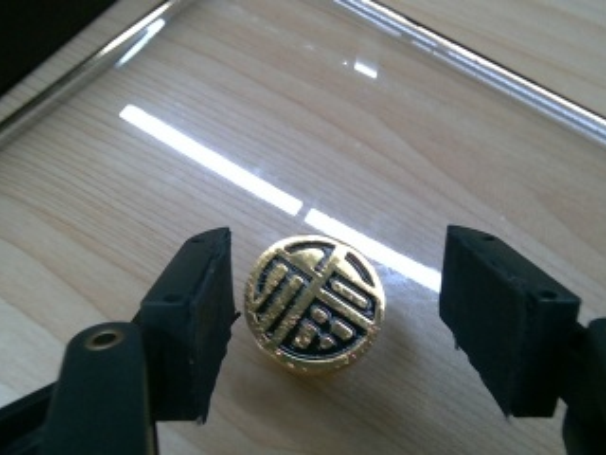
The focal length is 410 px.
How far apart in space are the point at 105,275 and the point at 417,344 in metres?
0.097

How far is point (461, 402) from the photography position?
0.115 metres

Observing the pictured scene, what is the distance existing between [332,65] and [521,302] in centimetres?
12.8

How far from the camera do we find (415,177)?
146mm

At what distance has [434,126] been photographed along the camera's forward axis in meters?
0.156

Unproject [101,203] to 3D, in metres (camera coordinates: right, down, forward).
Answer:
(-0.067, -0.008, 0.137)

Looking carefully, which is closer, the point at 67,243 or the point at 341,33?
the point at 67,243

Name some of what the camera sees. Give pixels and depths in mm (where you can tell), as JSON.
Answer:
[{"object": "round gold-and-black knob", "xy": [315, 306], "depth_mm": 106}, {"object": "clear lid", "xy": [186, 86]}]

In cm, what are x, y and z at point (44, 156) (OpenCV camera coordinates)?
(-9.1, -2.5, 14.4)

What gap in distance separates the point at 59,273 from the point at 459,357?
0.123 metres

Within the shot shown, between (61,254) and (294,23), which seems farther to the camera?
(294,23)

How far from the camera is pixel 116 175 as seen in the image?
14.2 centimetres

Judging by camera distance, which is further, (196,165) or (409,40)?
(409,40)

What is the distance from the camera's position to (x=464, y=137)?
0.154 meters

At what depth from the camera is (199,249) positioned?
8.6 centimetres

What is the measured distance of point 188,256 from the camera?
0.271 feet

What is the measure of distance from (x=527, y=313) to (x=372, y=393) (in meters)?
0.060

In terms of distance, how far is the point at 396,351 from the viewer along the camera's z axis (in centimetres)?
12.0
